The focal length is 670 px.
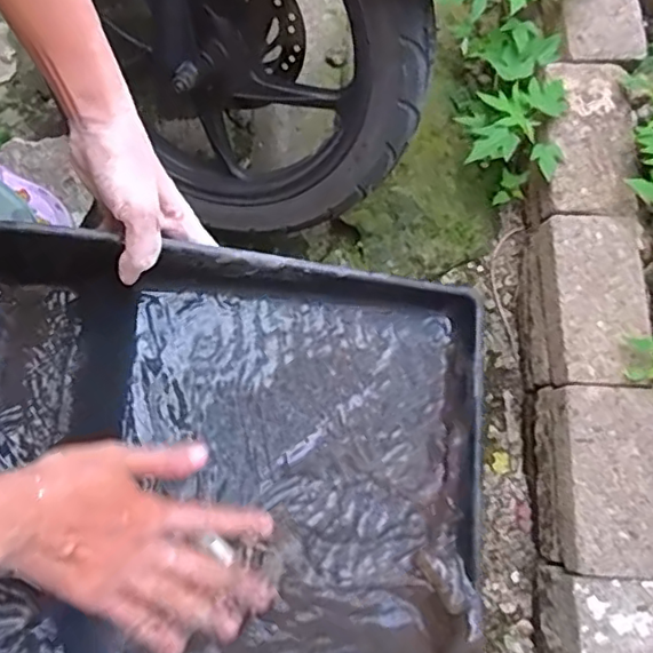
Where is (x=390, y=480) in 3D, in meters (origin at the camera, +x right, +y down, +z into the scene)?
(0.042, 0.106, 0.475)

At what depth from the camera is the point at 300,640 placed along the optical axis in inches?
17.31

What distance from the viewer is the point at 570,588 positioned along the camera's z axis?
31.38 inches

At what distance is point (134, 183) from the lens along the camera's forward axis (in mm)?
387

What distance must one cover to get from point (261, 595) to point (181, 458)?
100 millimetres

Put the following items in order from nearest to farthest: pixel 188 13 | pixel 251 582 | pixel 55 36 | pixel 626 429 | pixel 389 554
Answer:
pixel 55 36
pixel 251 582
pixel 389 554
pixel 188 13
pixel 626 429

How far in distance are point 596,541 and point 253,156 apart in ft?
2.20

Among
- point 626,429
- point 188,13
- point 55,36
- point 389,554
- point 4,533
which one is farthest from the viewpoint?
point 626,429

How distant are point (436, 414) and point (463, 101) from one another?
0.69 meters

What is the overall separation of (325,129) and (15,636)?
814mm

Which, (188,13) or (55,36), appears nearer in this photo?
(55,36)

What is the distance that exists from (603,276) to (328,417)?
53.3cm

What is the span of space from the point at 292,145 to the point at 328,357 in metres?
0.61

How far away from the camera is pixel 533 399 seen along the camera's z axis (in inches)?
36.62

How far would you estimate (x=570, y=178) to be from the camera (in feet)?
2.92

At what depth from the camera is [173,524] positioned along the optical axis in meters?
0.41

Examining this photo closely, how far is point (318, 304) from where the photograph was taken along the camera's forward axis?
475mm

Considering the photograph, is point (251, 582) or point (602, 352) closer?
point (251, 582)

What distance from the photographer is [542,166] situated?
2.929 ft

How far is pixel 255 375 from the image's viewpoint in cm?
45.9

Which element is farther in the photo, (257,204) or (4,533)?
(257,204)

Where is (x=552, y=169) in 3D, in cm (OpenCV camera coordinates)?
(28.3, -20.1, 89.0)

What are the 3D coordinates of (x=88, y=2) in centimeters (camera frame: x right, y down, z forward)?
(-13.7, -18.6, 36.7)
